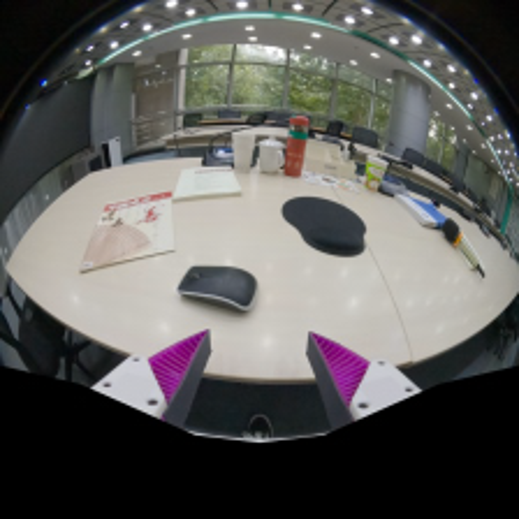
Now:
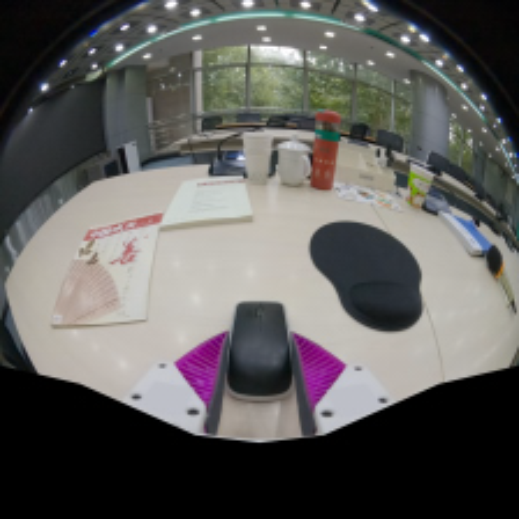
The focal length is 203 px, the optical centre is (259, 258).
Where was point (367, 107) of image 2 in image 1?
[347, 105]
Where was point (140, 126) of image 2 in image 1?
[123, 122]
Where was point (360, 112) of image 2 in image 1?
[339, 109]
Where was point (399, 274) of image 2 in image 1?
[346, 227]
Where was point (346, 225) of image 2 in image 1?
[309, 199]
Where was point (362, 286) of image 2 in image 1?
[317, 230]
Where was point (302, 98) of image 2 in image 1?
[282, 95]
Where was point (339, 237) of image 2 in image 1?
[303, 205]
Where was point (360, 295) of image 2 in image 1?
[315, 234]
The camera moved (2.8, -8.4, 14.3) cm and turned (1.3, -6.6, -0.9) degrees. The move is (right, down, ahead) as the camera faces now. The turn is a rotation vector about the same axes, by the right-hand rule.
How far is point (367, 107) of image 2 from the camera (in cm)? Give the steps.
In image 1: (347, 105)
Lens distortion: too large to triangulate
Depth by eye: about 348.5 cm
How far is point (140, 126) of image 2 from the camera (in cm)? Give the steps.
In image 1: (123, 122)
Lens distortion: too large to triangulate
Depth by eye: about 345.0 cm
